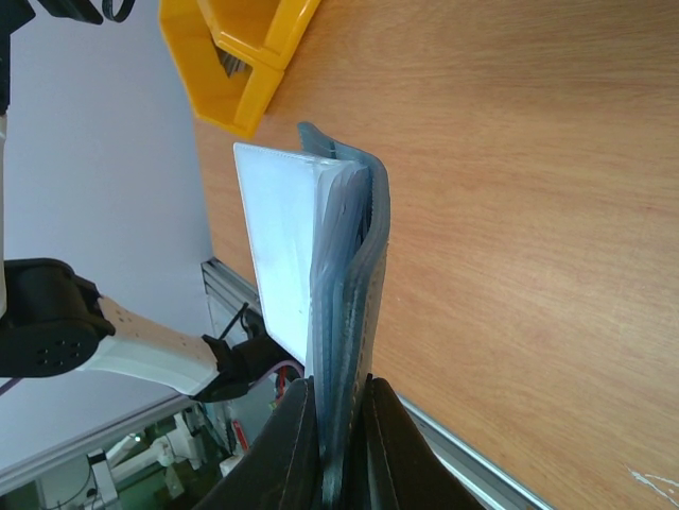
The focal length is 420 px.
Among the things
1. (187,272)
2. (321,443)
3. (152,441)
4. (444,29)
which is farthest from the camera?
(152,441)

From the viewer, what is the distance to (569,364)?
0.278m

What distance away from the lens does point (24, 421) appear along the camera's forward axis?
76.7cm

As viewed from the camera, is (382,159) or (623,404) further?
(382,159)

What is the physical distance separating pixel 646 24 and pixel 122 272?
2.709ft

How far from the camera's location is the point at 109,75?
2.254 feet

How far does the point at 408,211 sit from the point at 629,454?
226 millimetres

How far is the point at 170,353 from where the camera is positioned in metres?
0.493

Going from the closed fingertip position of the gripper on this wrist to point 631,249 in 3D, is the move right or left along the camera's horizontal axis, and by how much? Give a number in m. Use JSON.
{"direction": "right", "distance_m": 0.163}

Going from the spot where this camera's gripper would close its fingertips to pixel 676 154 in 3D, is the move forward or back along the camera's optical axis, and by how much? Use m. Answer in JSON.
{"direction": "forward", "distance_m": 0.107}

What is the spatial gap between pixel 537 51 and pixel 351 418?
0.248 metres

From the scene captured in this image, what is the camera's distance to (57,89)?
2.132 feet

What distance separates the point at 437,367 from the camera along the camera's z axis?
1.261ft

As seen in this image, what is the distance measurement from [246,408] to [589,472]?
74.5 centimetres

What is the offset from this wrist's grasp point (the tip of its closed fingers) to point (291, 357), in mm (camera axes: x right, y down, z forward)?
(-71, 129, 549)

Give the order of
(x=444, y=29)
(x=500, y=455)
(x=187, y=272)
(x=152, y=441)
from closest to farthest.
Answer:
(x=444, y=29), (x=500, y=455), (x=187, y=272), (x=152, y=441)

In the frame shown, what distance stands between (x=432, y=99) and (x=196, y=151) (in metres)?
0.611

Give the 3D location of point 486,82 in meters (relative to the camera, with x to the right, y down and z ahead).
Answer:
(0.098, -0.111, 0.271)

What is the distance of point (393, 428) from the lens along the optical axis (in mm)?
67

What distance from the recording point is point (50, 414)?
0.793m

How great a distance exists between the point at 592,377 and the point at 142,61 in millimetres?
781

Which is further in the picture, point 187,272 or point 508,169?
point 187,272

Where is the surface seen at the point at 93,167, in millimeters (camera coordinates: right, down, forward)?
(-417, -145, 711)

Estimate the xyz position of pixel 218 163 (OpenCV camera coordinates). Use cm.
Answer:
(-19.2, -14.4, 67.5)

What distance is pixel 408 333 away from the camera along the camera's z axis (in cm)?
40.3

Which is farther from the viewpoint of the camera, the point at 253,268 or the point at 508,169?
the point at 253,268

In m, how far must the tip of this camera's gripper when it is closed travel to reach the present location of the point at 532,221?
0.225
